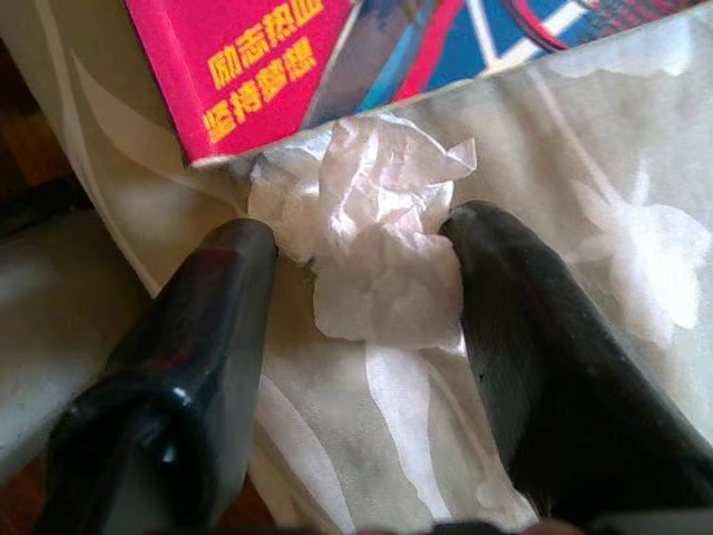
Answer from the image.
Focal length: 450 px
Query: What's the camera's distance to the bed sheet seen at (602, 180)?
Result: approximately 0.104 meters
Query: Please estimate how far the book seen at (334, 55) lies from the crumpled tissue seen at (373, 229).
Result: approximately 0.036 meters
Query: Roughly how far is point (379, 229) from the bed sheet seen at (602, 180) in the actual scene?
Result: approximately 0.055 meters
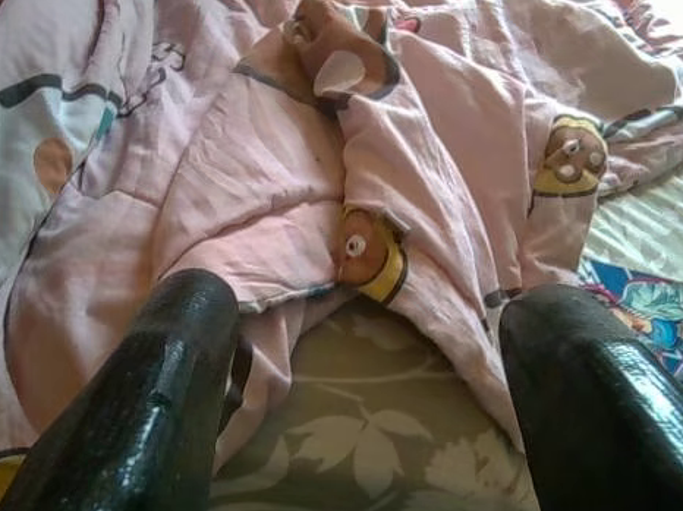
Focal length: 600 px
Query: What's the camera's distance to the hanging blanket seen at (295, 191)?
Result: approximately 0.369 meters
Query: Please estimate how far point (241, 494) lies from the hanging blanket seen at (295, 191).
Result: approximately 0.196 meters
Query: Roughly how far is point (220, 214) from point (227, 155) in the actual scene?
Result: approximately 0.061 meters
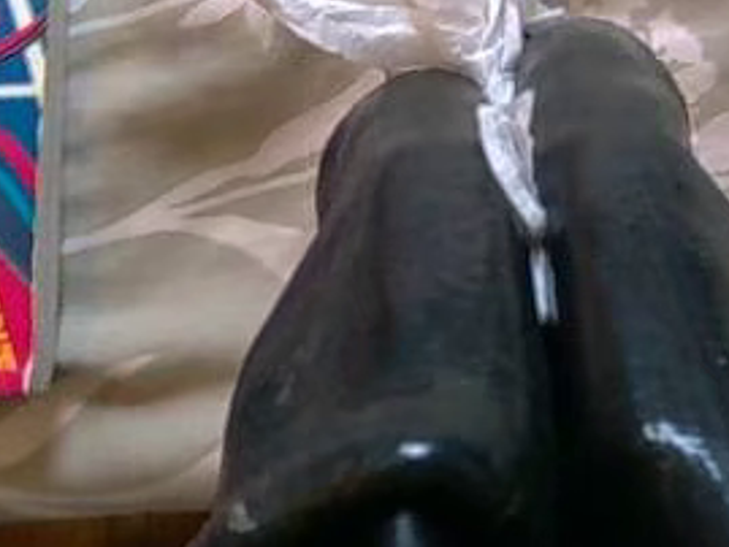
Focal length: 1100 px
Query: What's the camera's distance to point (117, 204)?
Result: approximately 0.279 meters
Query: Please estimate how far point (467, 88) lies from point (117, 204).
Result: approximately 0.208 meters
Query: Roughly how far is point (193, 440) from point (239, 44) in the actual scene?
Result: approximately 0.101 meters
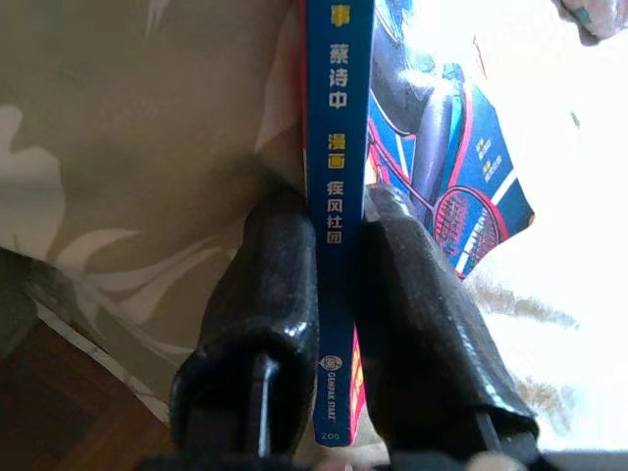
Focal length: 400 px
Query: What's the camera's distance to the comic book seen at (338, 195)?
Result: approximately 0.077 meters
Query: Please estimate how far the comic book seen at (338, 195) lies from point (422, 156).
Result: approximately 0.066 meters
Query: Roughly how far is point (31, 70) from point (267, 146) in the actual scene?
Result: approximately 0.050 meters
